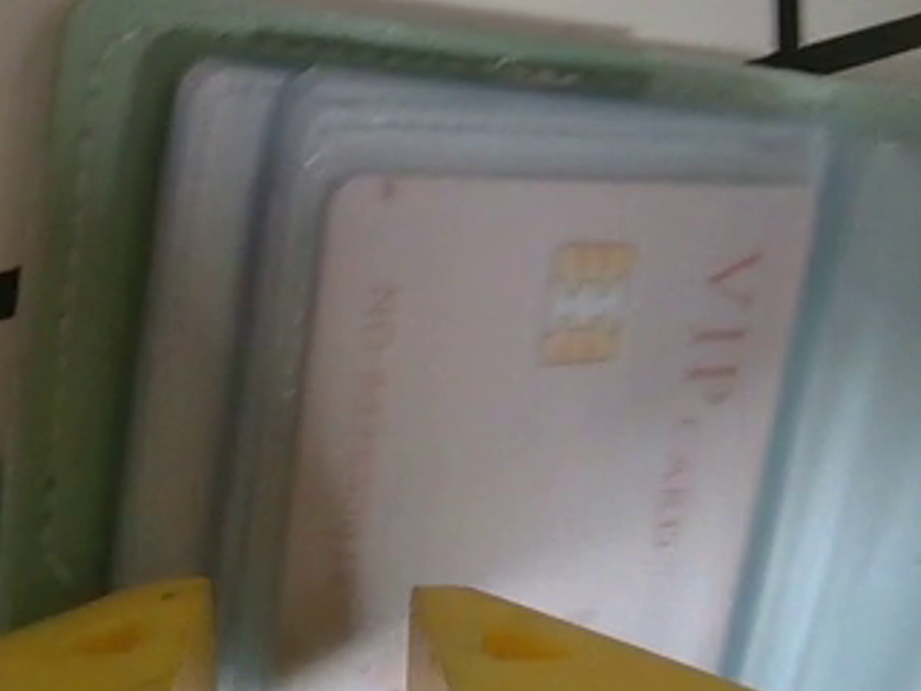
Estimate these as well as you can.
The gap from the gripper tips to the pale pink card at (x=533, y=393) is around 2.9 centimeters.
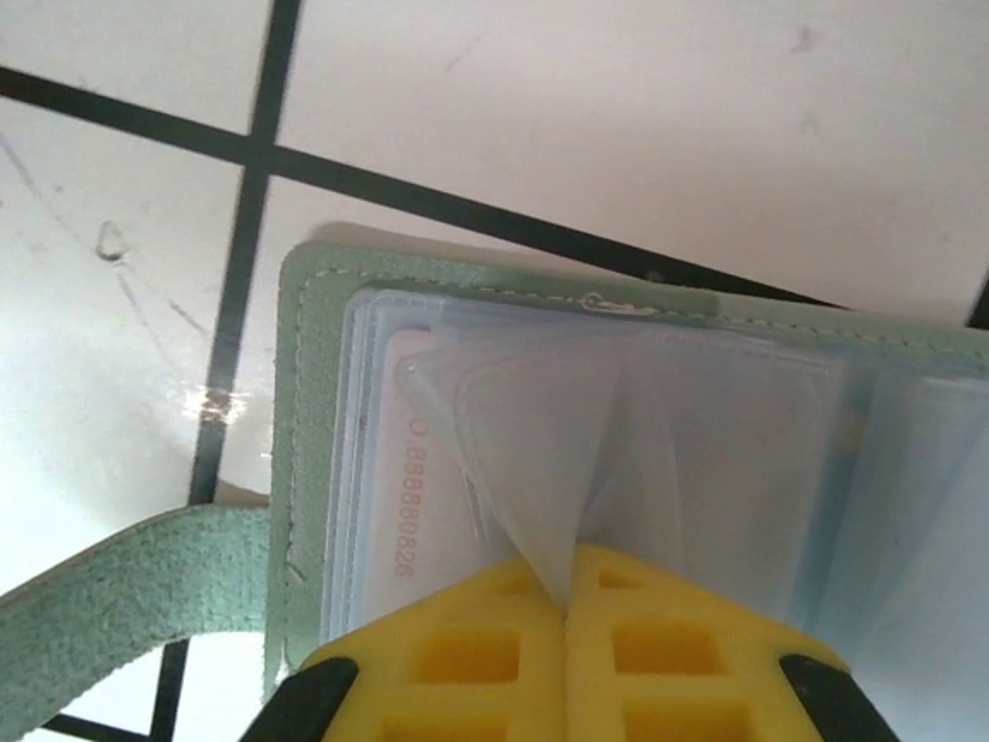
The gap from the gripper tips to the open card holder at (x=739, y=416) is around 3.3 centimeters.
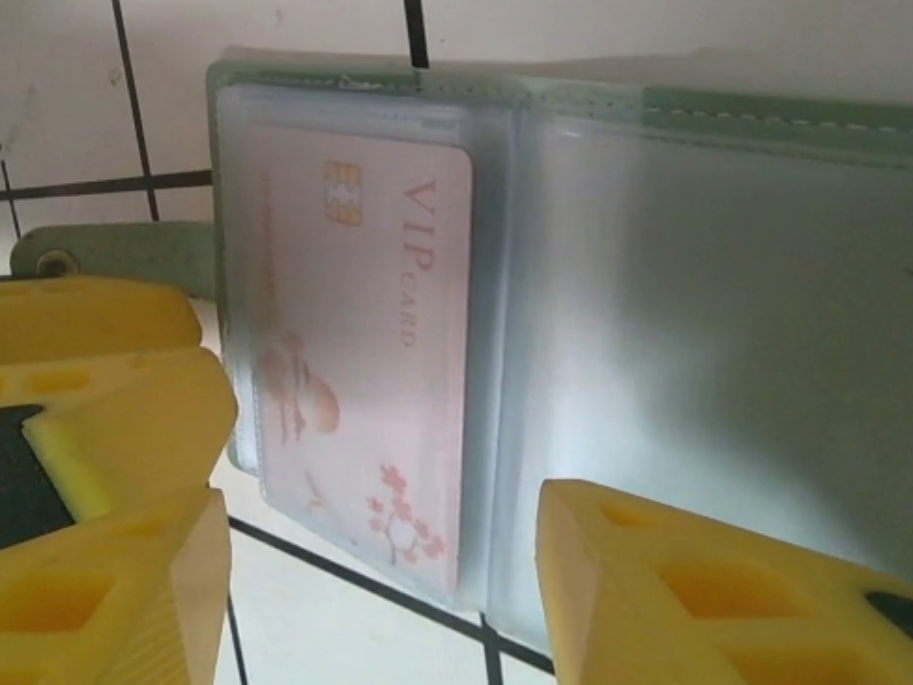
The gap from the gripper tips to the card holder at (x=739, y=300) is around 5.8 centimeters.
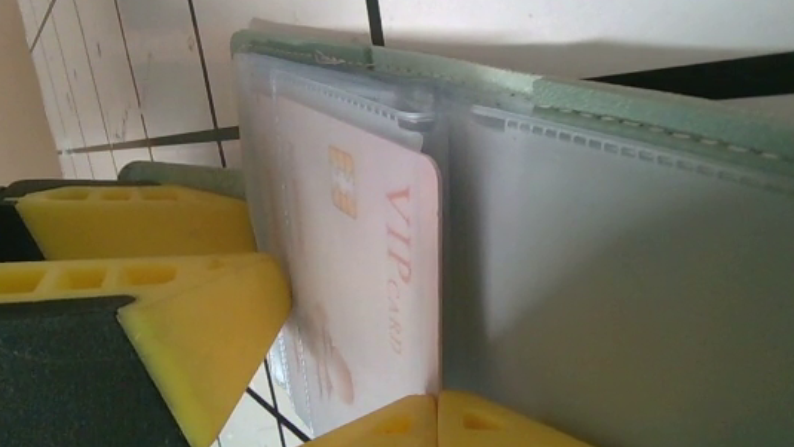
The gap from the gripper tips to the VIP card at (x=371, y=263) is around 2.9 centimeters.
